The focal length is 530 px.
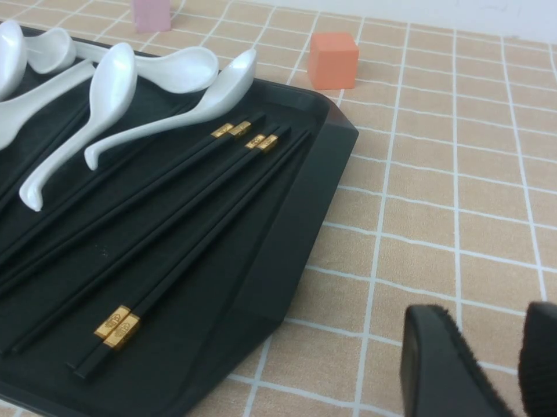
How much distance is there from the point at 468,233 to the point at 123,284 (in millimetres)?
211

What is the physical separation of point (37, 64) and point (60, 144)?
108 millimetres

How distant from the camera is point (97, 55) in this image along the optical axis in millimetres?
431

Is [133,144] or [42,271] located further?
[133,144]

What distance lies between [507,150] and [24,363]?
1.166 feet

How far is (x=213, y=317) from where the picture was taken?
0.273m

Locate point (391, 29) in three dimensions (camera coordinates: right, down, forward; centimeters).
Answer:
(12.3, -19.6, 58.3)

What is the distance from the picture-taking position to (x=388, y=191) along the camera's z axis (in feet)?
1.194

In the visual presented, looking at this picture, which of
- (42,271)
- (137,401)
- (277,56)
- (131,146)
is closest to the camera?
(137,401)

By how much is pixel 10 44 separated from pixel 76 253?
0.645 ft

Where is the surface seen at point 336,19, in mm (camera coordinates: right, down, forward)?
(64, -210, 593)

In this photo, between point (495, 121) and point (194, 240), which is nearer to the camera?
point (194, 240)

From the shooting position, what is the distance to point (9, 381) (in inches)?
9.53

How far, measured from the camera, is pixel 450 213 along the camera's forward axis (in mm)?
348

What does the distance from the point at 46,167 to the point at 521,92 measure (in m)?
0.401

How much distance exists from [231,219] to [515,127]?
0.256 m

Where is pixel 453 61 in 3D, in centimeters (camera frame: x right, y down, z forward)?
(17.2, -14.4, 52.3)

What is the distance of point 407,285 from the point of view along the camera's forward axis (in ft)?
0.980

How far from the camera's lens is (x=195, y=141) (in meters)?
0.393

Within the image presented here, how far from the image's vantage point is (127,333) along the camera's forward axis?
25.9 centimetres

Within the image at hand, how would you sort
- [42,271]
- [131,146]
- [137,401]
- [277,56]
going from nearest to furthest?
[137,401] → [42,271] → [131,146] → [277,56]

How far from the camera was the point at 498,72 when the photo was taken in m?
0.507
